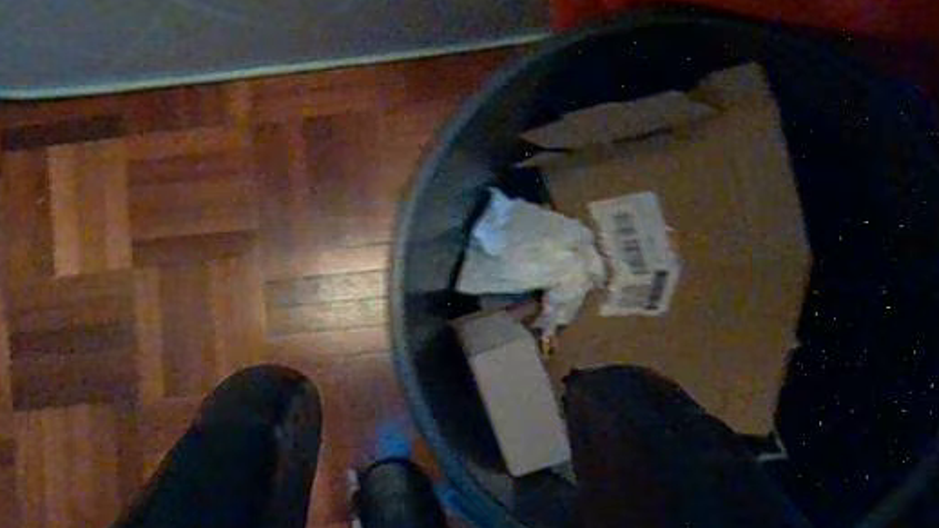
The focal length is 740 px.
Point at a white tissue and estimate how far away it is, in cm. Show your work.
Position in the image: (524, 247)
Edges: (469, 237), (589, 289)
Size in the image = sqrt((589 - 469)^2 + (289 - 237)^2) = 131 px
Real size ≈ 8.5 cm
Depth = focal length * real size / size in the image = 740 * 8.5 / 131 = 48.0 cm
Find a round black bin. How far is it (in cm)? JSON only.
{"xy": [851, 381], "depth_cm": 41.3}
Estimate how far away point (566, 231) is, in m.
0.475
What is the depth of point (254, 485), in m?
0.072
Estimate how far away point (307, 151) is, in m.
0.655
